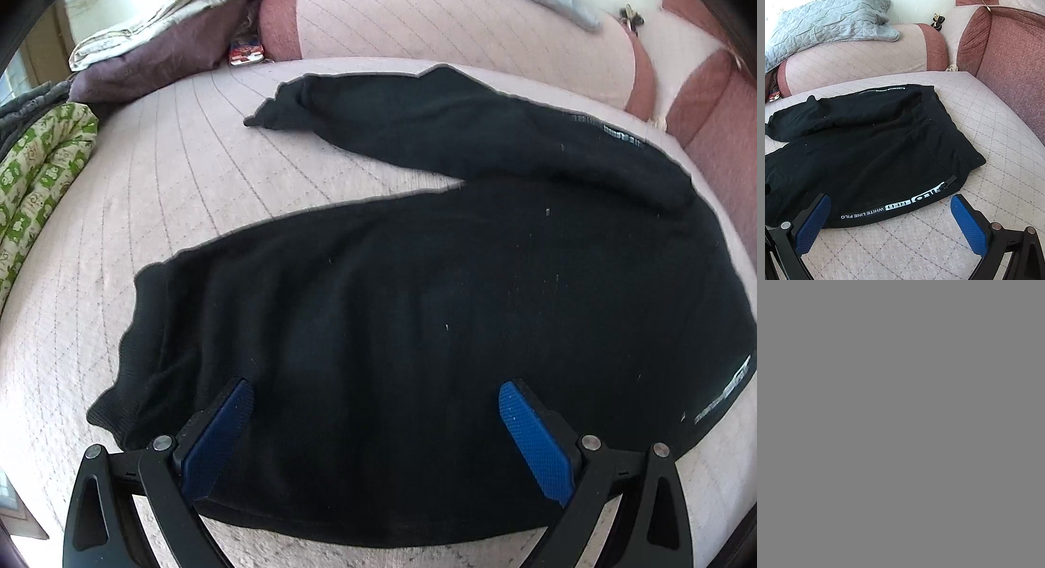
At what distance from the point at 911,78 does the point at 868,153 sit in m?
0.36

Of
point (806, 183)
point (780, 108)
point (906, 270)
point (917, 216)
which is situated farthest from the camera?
point (780, 108)

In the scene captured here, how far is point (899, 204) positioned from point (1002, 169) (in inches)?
6.99

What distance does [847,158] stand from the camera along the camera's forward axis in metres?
0.22

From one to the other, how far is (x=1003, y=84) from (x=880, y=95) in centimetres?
46.0

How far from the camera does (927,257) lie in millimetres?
117

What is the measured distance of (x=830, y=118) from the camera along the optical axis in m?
0.27

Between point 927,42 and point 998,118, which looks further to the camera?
point 927,42

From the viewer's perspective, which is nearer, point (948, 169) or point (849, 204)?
point (849, 204)

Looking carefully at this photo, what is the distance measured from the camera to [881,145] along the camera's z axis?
23.7 centimetres

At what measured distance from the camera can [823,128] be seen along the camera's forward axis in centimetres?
26.9

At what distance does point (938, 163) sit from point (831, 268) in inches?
7.91

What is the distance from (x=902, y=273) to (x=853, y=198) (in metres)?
0.12

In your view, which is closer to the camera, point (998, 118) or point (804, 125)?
point (804, 125)

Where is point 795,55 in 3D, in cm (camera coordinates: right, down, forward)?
(-49.0, -41.7, 44.7)

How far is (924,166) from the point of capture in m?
0.20

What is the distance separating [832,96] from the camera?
408mm

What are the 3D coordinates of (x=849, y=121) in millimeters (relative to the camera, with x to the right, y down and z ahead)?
(-109, -39, 273)

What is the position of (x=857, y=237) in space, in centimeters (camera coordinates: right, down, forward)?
(-5.5, 11.5, 13.7)

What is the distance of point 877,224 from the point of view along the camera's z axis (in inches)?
5.91

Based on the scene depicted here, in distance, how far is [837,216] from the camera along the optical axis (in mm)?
150

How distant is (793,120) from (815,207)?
13.32 inches

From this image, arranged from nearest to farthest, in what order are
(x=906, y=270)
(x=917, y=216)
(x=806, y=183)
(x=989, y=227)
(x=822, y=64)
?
(x=989, y=227) → (x=906, y=270) → (x=917, y=216) → (x=806, y=183) → (x=822, y=64)
